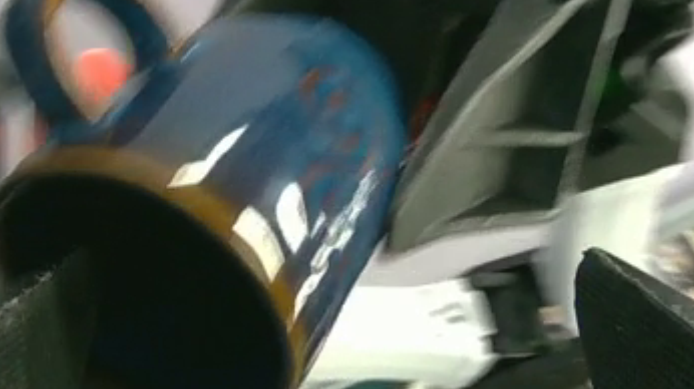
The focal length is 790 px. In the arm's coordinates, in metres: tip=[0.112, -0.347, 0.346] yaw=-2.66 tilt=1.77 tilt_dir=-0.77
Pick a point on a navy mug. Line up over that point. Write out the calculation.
Navy mug: at (223, 197)
Going straight down, the gripper lands at: (335, 277)
Error right in the picture ≈ -0.032 m
Error up in the picture ≈ -0.017 m (measured in the arm's xy plane; from this camera angle, the point appears above the landing spot)
Picture right, in the arm's axes = (cos(yaw), sin(yaw)) = (cos(-2.66), sin(-2.66)) = (-0.886, -0.463)
Picture up, in the arm's axes = (-sin(yaw), cos(yaw)) = (0.463, -0.886)
Move = error right · picture right + error up · picture up = -0.032 · (-0.886, -0.463) + (-0.017) · (0.463, -0.886) = (0.020, 0.030) m
Goal = tip + move = (0.112, -0.347) + (0.020, 0.030) = (0.132, -0.317) m
Distance to move = √(0.020² + 0.030²) = 0.036 m
Already lined up (within 0.02 m)? 0.036 ≥ 0.02, so no
